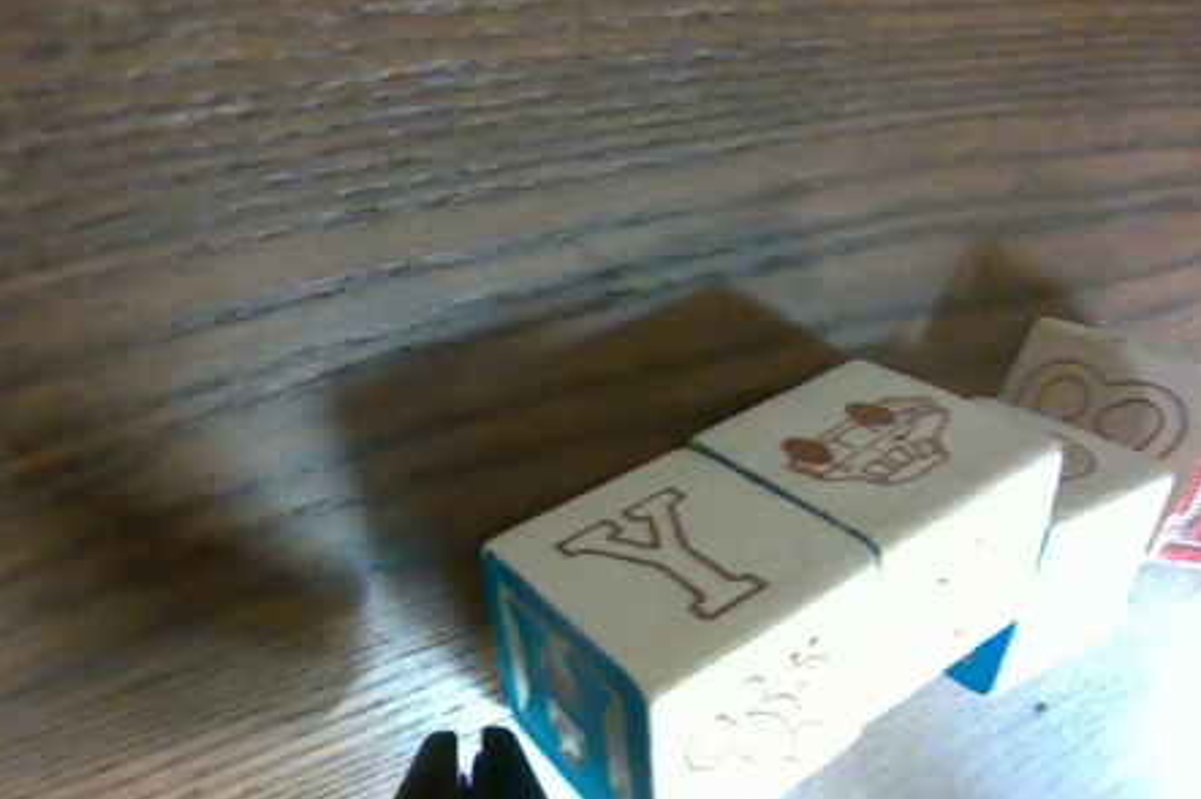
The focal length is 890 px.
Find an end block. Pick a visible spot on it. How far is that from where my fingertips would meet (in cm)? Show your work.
Where the fingertips would meet: pixel (469, 776), depth ≈ 9.5 cm
End block: pixel (680, 656), depth ≈ 8.4 cm
Ahead = object depth - fingertip depth = 8.4 - 9.5 = -1.1 cm
Right of the fingertips ≈ 2.0 cm
Down from the fingertips ≈ -1.6 cm
Straight-line distance = sqrt(ahead^2 + right^2 + down^2) = sqrt((-1.1)^2 + 2.0^2 + (-1.6)^2) = 2.8 cm
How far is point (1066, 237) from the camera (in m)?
0.140
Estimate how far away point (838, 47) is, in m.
0.100
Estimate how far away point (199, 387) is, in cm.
7.8
